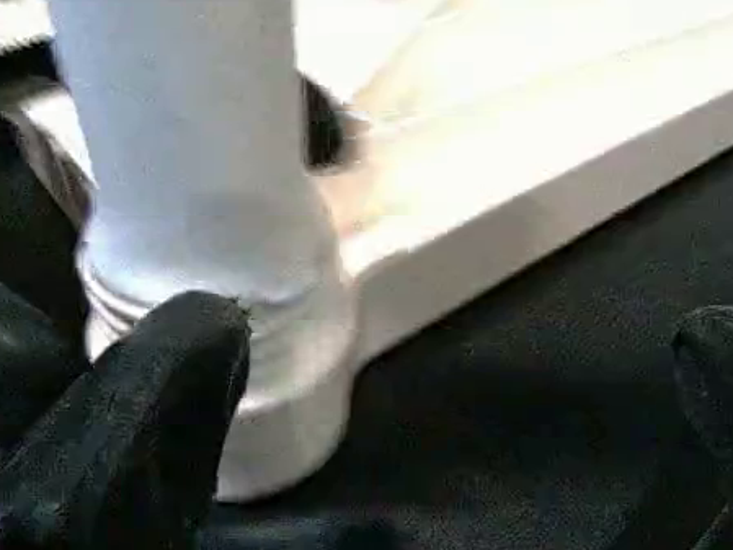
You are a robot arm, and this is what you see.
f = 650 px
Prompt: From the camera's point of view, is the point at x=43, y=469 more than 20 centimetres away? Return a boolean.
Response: False

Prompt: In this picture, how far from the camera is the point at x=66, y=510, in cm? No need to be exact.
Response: 7

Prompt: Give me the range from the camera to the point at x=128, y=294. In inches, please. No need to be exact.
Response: 6

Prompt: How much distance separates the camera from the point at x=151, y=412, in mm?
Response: 79

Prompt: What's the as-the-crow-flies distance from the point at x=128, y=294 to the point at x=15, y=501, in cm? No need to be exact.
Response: 9

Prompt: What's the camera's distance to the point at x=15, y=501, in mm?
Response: 67

